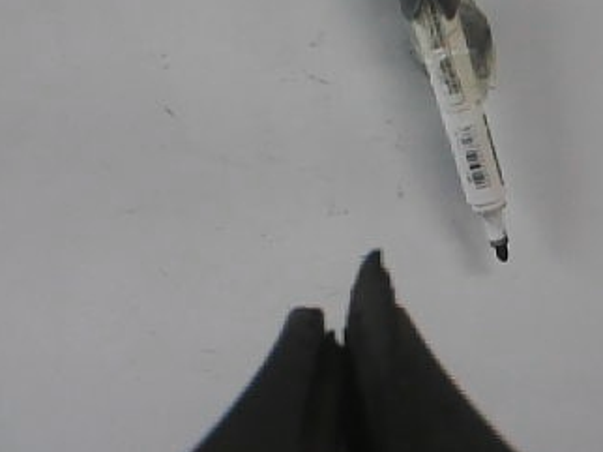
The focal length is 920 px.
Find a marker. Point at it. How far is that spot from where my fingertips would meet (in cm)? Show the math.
Where the fingertips would meet: at (348, 428), depth: about 11.6 cm
Marker: at (448, 25), depth: about 30.5 cm
Forward = object depth - fingertip depth = 30.5 - 11.6 = 18.9 cm
Right of the fingertips: about 3.2 cm
Down from the fingertips: about -7.9 cm
Straight-line distance = sqrt(forward^2 + right^2 + down^2) = sqrt(18.9^2 + 3.2^2 + (-7.9)^2) = 20.7 cm
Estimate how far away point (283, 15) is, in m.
0.333
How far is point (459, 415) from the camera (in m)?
0.086
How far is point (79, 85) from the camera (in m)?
0.345
